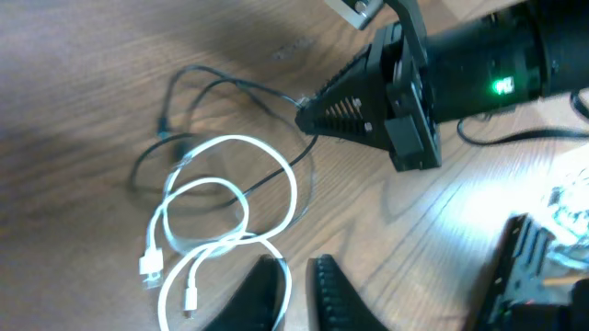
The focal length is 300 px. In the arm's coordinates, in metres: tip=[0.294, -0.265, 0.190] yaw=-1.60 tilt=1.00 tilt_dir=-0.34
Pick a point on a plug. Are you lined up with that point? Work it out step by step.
Plug: pixel (152, 260)
Going straight down, the gripper lands at: (195, 300)
Error right in the picture ~ -0.040 m
Error up in the picture ~ 0.029 m
Picture right, in the arm's axes = (cos(yaw), sin(yaw)) = (cos(-1.60), sin(-1.60)) = (-0.029, -1.000)
Picture up, in the arm's axes = (-sin(yaw), cos(yaw)) = (1.000, -0.029)
Move = error right * picture right + error up * picture up = -0.040 * (-0.029, -1.000) + 0.029 * (1.000, -0.029) = (0.030, 0.039) m
New position = tip + move = (0.294, -0.265) + (0.030, 0.039) = (0.324, -0.226) m
Length of the move = sqrt(0.030**2 + 0.039**2) = 0.049 m
Lined up (within 0.02 m)? 0.049 >= 0.02, so no
